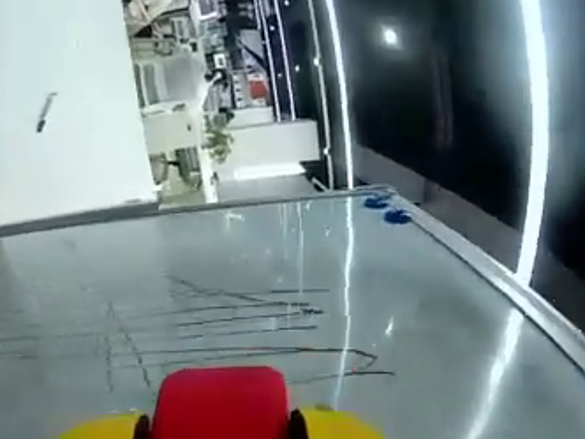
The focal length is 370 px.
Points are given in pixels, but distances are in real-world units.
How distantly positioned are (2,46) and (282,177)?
5708mm

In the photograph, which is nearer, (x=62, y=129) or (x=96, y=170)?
(x=62, y=129)

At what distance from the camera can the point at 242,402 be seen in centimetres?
10.0

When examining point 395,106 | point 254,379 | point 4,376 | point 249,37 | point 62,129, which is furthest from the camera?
point 249,37

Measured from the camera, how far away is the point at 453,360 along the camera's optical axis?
16.5 centimetres

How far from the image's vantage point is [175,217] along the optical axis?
0.40 m

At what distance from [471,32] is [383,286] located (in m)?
2.46

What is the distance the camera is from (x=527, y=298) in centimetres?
20.5

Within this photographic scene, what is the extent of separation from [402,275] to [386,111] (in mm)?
3477

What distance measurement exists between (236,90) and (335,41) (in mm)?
2647

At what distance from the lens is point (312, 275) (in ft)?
0.85

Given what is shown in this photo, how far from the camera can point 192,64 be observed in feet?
9.75

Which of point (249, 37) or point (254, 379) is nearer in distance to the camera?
point (254, 379)

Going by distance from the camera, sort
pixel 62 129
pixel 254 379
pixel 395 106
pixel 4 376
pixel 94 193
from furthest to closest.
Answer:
pixel 395 106, pixel 94 193, pixel 62 129, pixel 4 376, pixel 254 379

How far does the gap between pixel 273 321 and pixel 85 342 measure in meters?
0.11

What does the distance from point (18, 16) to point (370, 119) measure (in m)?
3.57

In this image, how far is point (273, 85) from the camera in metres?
6.21

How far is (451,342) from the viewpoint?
0.584ft

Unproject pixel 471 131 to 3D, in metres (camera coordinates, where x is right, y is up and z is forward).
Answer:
(1.240, 0.607, 2.280)

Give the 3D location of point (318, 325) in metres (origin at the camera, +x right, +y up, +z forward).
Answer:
(0.015, -0.058, 0.202)

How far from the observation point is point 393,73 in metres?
3.16

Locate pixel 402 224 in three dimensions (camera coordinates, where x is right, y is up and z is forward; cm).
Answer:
(10.7, -0.4, 34.8)

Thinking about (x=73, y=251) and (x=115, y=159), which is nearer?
(x=73, y=251)
